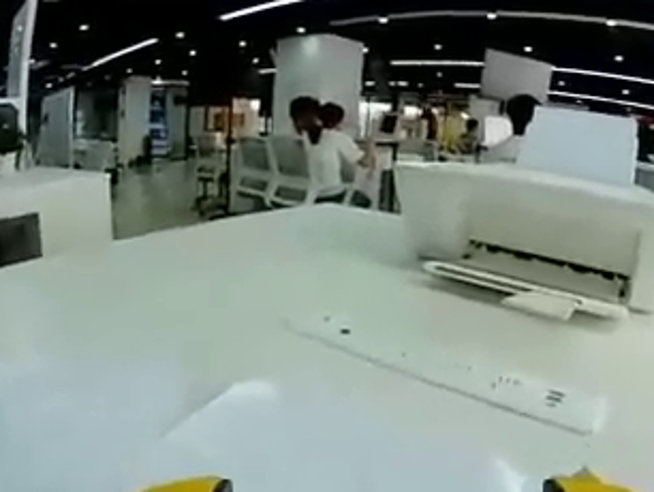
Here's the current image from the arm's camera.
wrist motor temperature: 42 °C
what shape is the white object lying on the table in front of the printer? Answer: It's a long, narrow, flat bar.
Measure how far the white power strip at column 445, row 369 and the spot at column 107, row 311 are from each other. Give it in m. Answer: Approximately 0.35 m.
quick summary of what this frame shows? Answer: A wrist-camera view across a white tabletop with a printer and a long white strip on it, and people seated in a large open room behind.
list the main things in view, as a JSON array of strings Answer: ["printer", "white table", "long white strip", "paper", "chairs", "people", "ceiling lights", "yellow gripper tips"]
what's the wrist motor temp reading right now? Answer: The wrist motor is at 42 °C.
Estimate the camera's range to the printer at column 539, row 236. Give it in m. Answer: Approximately 0.57 m.
